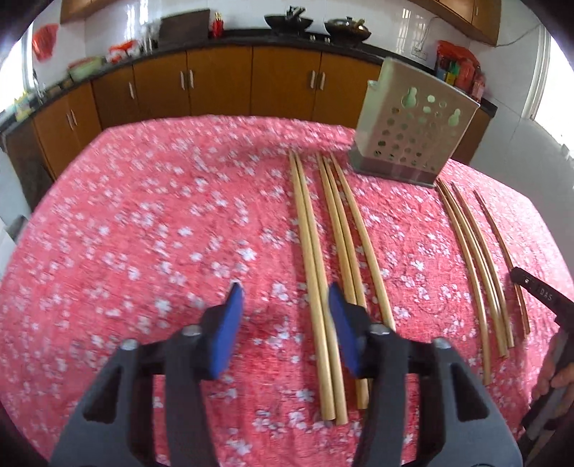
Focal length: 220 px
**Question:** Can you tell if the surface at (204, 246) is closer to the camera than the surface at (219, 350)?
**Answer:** No

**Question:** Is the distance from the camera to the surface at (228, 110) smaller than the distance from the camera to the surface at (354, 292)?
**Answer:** No

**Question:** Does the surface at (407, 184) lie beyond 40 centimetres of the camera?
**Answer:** No

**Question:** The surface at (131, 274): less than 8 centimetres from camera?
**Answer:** No

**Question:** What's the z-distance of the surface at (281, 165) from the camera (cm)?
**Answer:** Around 23.5 centimetres

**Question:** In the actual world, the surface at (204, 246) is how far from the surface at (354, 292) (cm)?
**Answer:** Around 11.3 centimetres

